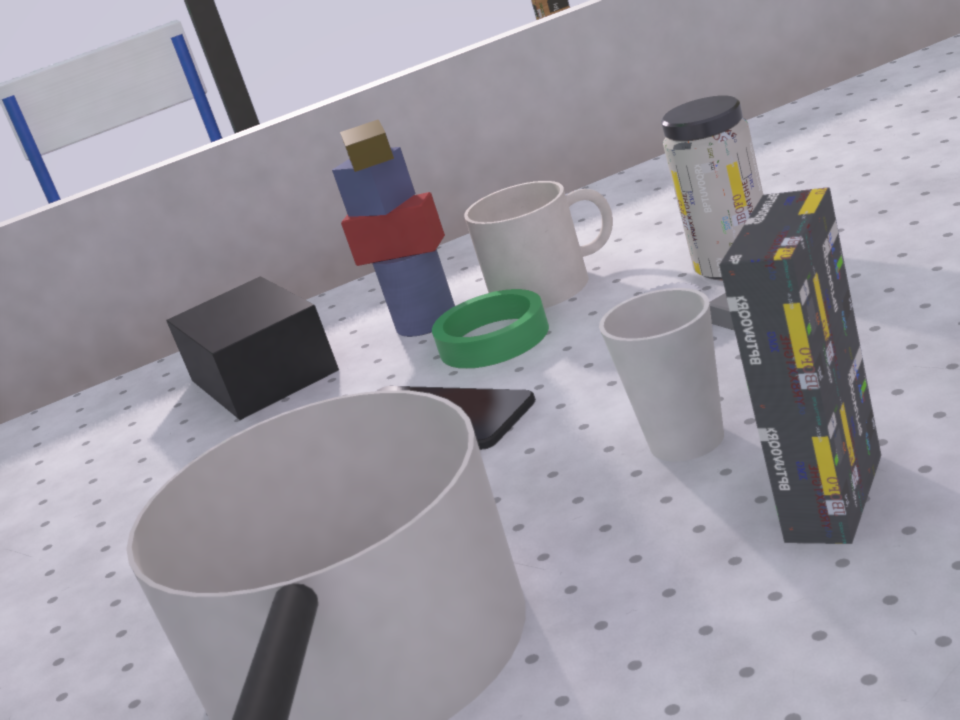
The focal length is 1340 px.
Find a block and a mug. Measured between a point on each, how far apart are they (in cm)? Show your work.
Block: at (395, 231), depth ≈ 114.5 cm
Mug: at (534, 239), depth ≈ 112.8 cm
Difference in the image plane ≈ 11.8 cm
Depth difference = 114.5 - 112.8 = 1.7 cm
Straight-line distance = sqrt(difference in the image plane^2 + depth difference^2) = sqrt(11.8^2 + 1.7^2) = 11.9 cm
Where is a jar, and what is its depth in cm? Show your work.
Pixel: (711, 176)
Opposite edges: (676, 197), (759, 177)
Apparent size = sqrt((759 - 676)^2 + (197 - 177)^2) = 85 px
Actual size ≈ 6.7 cm
Depth = focal length * actual size / apparent size = 1340 * 6.7 / 85 = 105.6 cm
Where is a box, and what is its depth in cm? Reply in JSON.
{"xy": [253, 346], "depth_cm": 111.9}
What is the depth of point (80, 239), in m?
1.340
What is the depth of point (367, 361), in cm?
116.3
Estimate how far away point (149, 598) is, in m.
0.702
